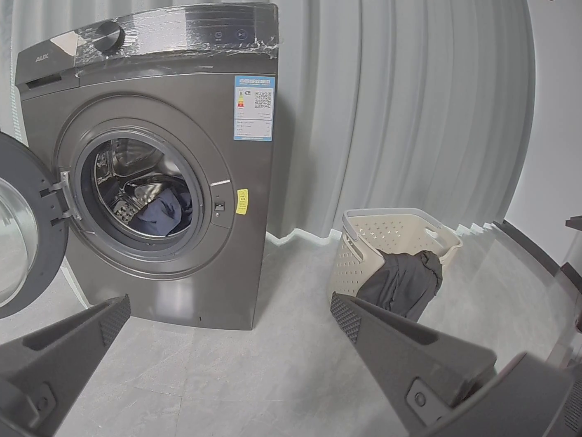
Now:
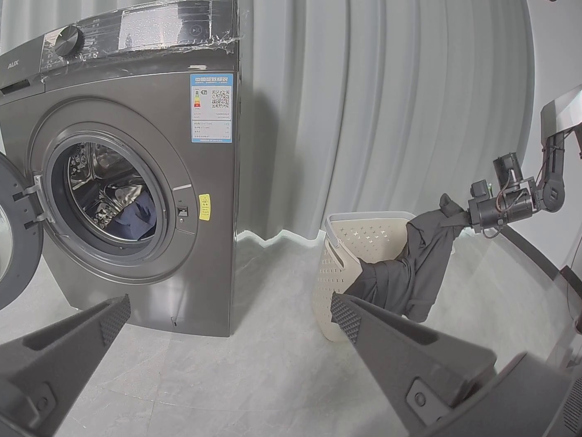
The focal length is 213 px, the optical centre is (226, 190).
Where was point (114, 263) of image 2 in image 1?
[142, 258]
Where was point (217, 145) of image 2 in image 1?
[257, 143]
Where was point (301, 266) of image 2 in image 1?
[314, 262]
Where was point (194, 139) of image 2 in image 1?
[236, 137]
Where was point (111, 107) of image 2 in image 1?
[152, 104]
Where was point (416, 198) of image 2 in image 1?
[424, 197]
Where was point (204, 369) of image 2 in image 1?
[229, 363]
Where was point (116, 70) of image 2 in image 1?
[158, 68]
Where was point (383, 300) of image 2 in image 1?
[400, 290]
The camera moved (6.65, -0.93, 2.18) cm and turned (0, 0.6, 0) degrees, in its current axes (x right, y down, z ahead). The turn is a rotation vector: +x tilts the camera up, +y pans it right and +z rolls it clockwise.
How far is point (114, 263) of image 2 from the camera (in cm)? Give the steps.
Match in image 1: (142, 258)
Lens distortion: too large to triangulate
Depth by eye ≈ 49.3 cm
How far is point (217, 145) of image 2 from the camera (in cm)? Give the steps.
Match in image 1: (257, 143)
Lens distortion: small
Corrected for the turn = (257, 143) rotated by (0, -0.6, 0) degrees = (255, 143)
Parallax in x = 255 - 217 = 38 px
Pixels from centre = 255 - 226 = 29 px
Depth = (focal length * move right - pixels from centre * move ahead) / parallax = (213 * 6.65 - 29 * 2.18) / 38 = (1416.45 - 63.22) / 38 = 1353.23 / 38 = 35.6 cm
